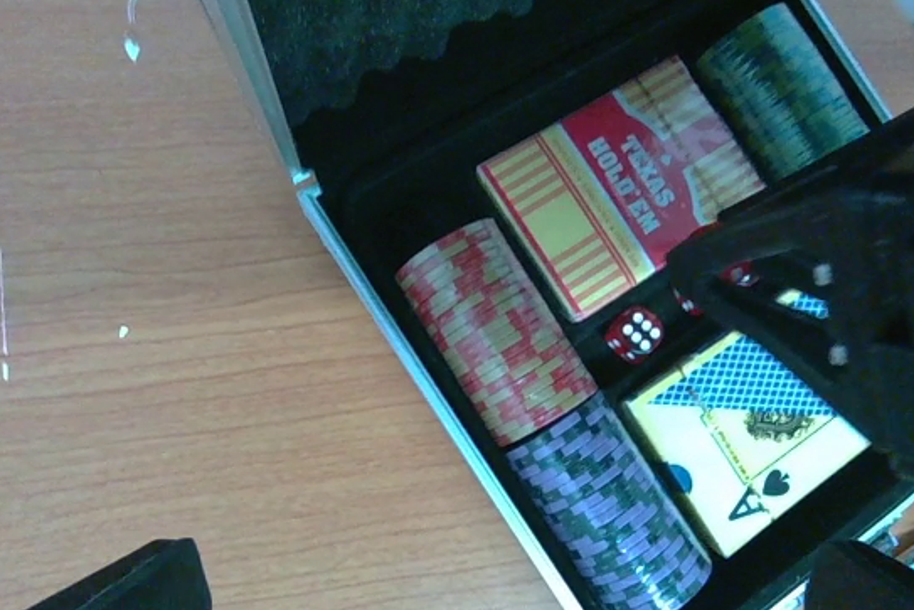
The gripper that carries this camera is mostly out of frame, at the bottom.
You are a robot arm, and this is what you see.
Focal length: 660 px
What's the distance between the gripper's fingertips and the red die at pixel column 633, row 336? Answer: 15.4 centimeters.
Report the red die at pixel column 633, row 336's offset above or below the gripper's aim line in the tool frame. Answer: 2.6 centimeters down.
